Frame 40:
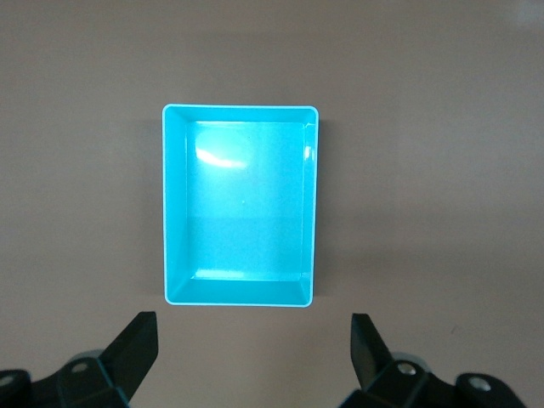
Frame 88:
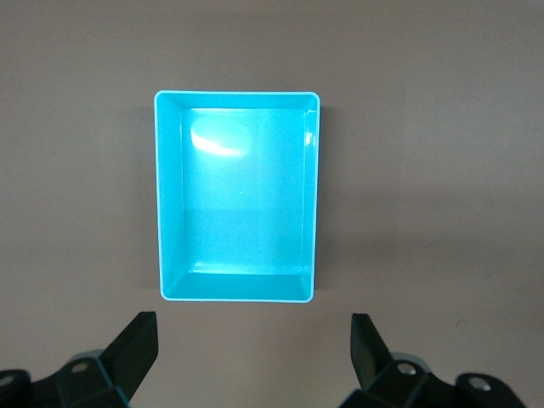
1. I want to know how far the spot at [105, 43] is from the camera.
55.7 cm
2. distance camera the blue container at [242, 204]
59.9 cm
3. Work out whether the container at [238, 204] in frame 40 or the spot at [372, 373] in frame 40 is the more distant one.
The container at [238, 204] in frame 40
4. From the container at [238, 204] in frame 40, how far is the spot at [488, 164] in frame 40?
47.7 cm
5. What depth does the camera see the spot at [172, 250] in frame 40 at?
55.3 cm
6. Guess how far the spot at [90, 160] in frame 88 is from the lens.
58.5 cm
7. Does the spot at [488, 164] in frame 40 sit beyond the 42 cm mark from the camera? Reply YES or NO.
YES
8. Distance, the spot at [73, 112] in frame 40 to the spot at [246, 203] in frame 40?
36.0 cm
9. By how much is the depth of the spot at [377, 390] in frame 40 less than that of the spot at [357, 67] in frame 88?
46.8 cm
